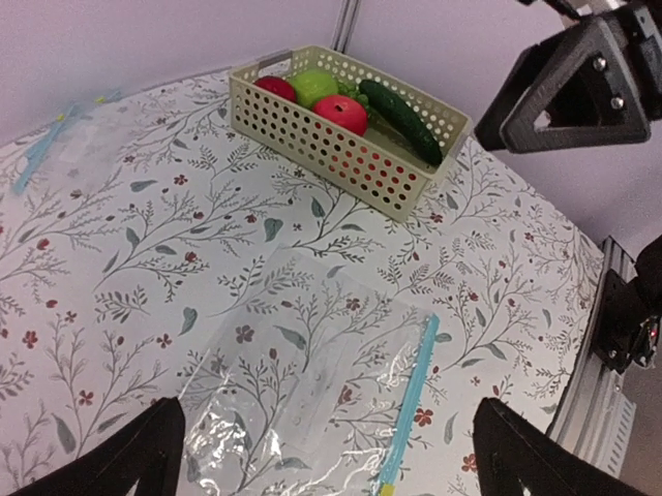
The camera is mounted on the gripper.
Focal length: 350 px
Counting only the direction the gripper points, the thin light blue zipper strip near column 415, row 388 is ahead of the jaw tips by 141 mm.
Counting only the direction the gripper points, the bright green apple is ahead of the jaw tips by 435 mm.
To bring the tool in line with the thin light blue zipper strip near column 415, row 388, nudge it right.
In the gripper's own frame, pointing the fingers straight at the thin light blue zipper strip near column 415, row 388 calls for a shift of 76 mm to the right and 150 mm down.
